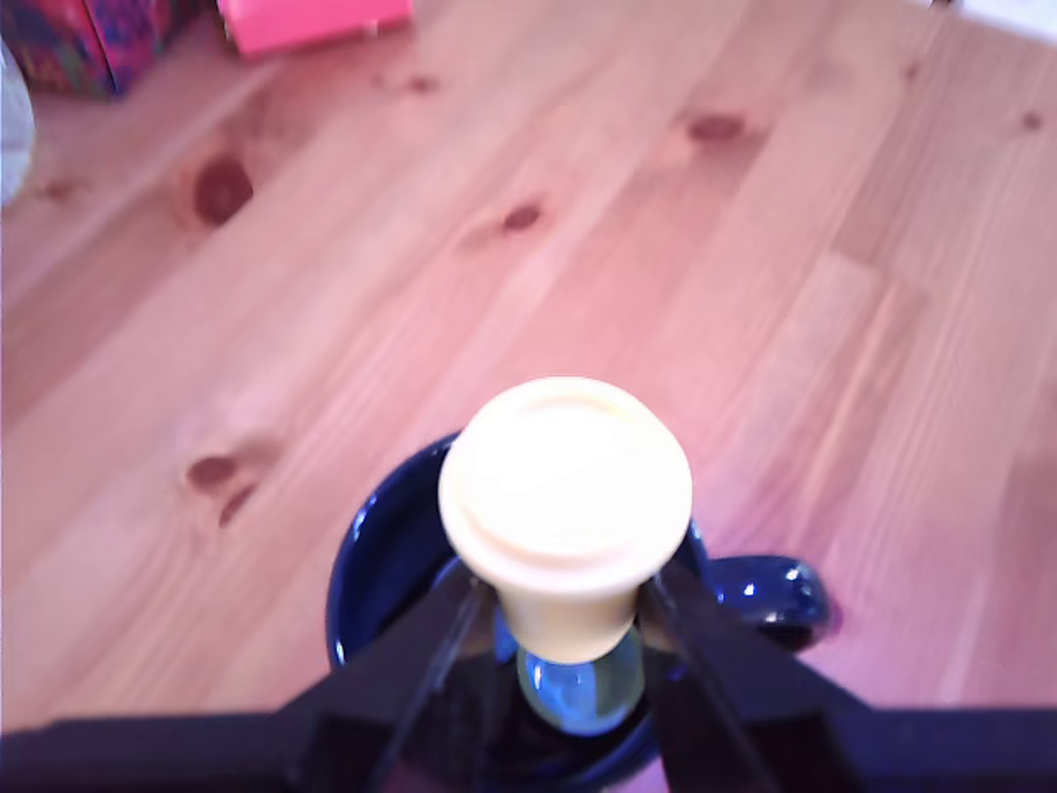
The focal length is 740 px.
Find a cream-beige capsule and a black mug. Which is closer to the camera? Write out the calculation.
Cream-beige capsule: pixel (565, 496), depth ≈ 10.3 cm
Black mug: pixel (372, 572), depth ≈ 17.1 cm
Depths: 10.3 < 17.1
Closer to the camera: cream-beige capsule
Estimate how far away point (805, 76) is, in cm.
38.0
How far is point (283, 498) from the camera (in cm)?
26.7
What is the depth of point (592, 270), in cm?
31.9
